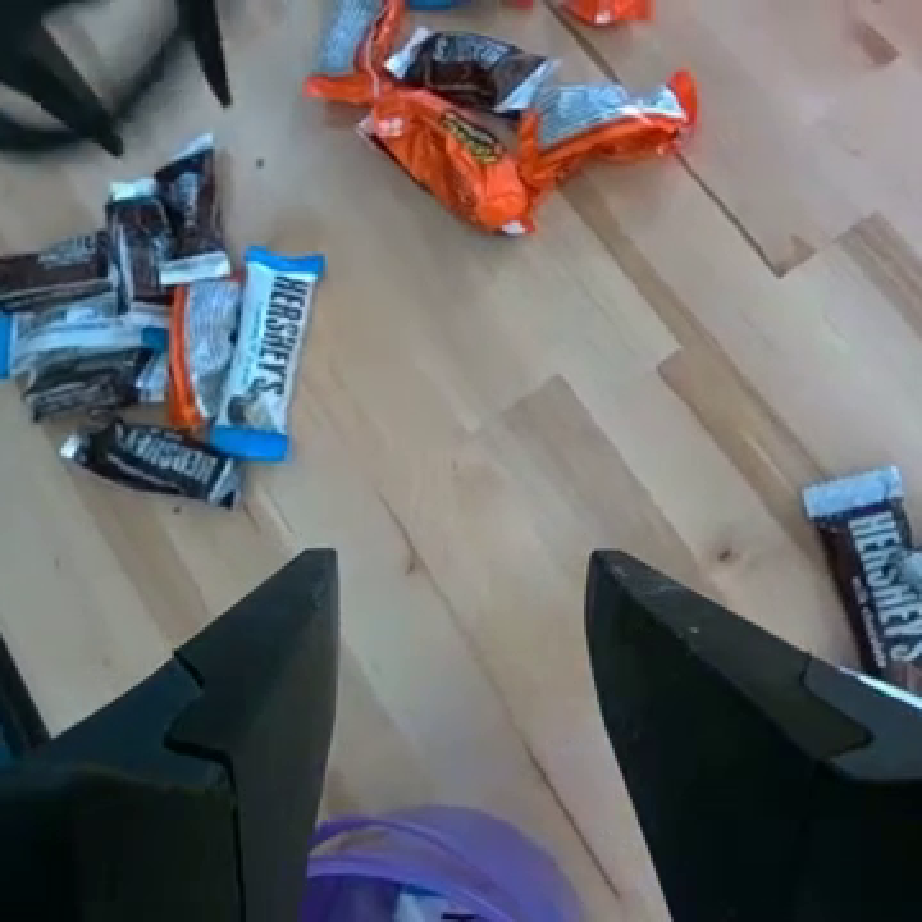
(1) Estimate the left/right move needed to align the gripper with the brown milk-chocolate bar at (856, 503).
Solution: 5.8 inches right
(2) Lateral offset direction of the round purple plastic bucket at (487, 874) relative to the TCP: left or right?
Solution: right
(3) How much higher or lower than the tool line is the round purple plastic bucket, as seen by the wrist camera?
Solution: 5.6 inches down
(4) What's the camera depth reading for the round purple plastic bucket?
Solution: 9.5 inches
(5) How far is it, along the gripper's heading, from the fingertips to the brown milk-chocolate bar at (856, 503)?
Solution: 6.8 inches
